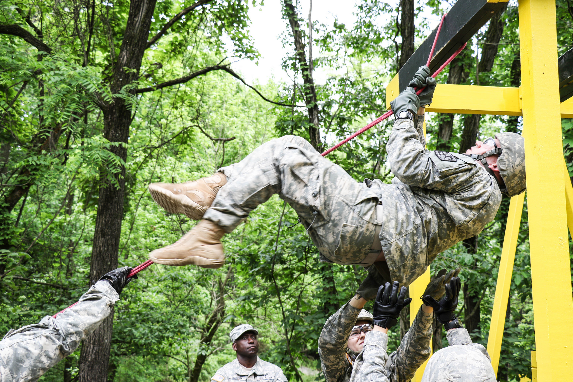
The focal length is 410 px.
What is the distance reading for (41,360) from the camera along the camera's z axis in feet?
7.77

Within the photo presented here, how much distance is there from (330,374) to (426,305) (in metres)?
0.92

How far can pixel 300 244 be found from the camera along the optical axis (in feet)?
20.7

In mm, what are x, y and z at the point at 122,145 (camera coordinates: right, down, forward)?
(-2196, -616, 5516)

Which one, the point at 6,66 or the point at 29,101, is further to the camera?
the point at 29,101

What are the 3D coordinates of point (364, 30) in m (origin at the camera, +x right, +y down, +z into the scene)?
(1.58, -3.27, 8.34)

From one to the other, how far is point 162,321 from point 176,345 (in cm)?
81

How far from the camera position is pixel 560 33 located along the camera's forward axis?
21.0ft

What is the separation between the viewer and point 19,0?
5801mm

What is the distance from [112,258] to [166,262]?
4440 millimetres

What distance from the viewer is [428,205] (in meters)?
1.98

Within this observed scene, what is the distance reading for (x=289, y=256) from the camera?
663 centimetres

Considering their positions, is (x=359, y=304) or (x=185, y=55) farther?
(x=185, y=55)

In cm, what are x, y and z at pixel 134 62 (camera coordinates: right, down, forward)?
(-223, -188, 602)

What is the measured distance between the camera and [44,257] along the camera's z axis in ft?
25.5

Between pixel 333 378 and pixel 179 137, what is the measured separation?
21.5 feet

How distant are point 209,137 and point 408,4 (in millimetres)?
3740

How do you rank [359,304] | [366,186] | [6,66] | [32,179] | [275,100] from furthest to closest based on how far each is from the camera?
[275,100], [32,179], [6,66], [359,304], [366,186]

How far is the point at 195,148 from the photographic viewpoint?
40.6 ft

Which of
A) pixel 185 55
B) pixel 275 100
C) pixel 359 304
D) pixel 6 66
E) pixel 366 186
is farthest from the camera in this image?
pixel 185 55

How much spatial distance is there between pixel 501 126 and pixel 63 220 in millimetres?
9690

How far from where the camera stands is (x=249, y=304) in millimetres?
6797

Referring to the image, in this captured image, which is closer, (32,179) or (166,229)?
(32,179)
